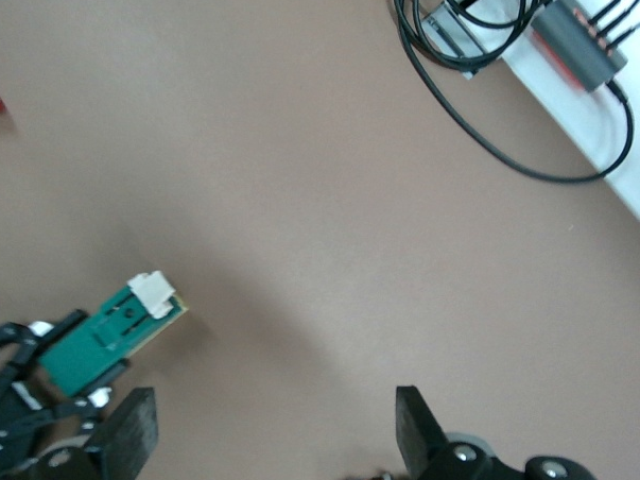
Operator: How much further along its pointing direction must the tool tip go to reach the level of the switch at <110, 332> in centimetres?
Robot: approx. 18.1 centimetres
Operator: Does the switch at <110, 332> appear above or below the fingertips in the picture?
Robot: above
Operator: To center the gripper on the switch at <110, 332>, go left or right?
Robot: left
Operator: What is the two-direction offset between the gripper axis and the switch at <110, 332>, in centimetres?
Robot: 15.0 centimetres to the left, 3.0 centimetres down
